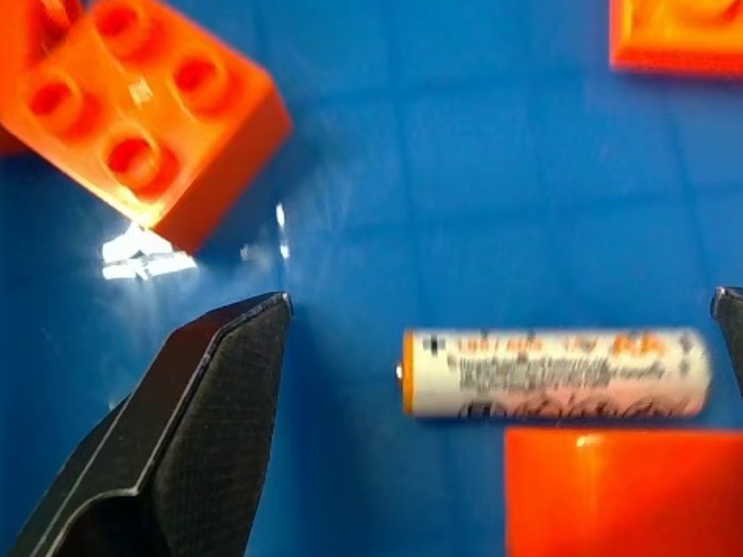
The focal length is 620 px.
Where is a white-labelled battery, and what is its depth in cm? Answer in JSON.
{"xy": [650, 372], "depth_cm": 9.6}
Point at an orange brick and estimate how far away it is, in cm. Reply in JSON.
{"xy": [150, 111], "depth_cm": 9.7}
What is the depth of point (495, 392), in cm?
9.5
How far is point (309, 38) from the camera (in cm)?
12.2
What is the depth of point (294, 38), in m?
0.12
